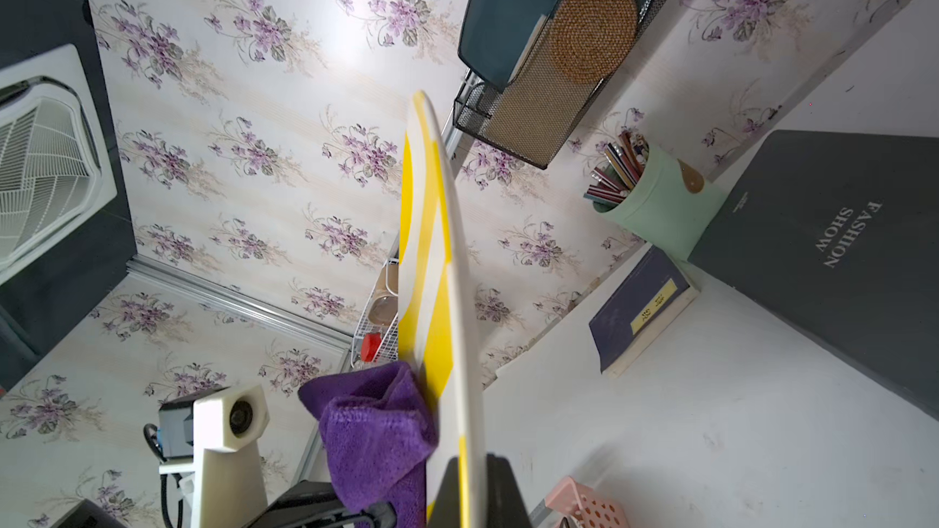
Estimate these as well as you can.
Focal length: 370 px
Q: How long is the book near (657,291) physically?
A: 18.1 centimeters
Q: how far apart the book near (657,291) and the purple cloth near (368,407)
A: 50.7 centimeters
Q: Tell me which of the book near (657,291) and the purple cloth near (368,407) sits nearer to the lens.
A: the purple cloth
